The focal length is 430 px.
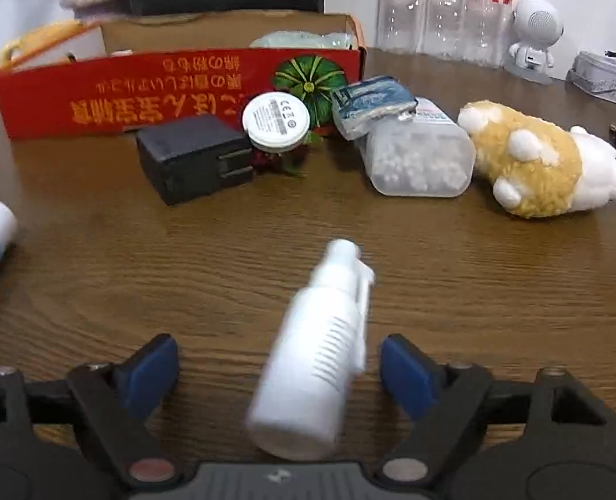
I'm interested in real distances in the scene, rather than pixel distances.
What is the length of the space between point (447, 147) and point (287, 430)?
197 mm

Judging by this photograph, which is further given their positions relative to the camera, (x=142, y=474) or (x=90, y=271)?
(x=90, y=271)

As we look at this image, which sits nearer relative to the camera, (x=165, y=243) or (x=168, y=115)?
(x=165, y=243)

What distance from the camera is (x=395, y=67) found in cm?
53.1

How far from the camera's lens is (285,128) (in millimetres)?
249

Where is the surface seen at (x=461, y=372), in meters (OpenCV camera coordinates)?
(0.036, 0.029, 0.093)

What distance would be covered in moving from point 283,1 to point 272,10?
0.019 meters

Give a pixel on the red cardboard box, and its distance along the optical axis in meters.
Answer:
(142, 98), 0.303 meters

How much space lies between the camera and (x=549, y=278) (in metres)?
0.207

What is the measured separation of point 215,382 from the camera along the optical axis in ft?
0.505

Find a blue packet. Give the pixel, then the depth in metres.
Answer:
(373, 104), 0.242 metres

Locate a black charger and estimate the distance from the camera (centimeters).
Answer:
(194, 158), 23.7 centimeters

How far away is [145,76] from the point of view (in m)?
0.291

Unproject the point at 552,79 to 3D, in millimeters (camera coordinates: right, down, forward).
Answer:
(418, -284, 600)

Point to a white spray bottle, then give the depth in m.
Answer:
[316, 346], 0.121 m

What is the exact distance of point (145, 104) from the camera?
307 mm

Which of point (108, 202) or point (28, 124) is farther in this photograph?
point (28, 124)

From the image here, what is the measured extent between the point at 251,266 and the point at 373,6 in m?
0.563

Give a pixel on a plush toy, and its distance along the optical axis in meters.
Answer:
[541, 161], 0.216 meters

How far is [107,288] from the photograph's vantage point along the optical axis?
0.621 feet

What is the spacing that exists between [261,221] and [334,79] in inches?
5.04

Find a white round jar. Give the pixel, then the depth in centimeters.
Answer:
[275,118], 25.1 centimeters

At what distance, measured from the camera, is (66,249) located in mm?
209
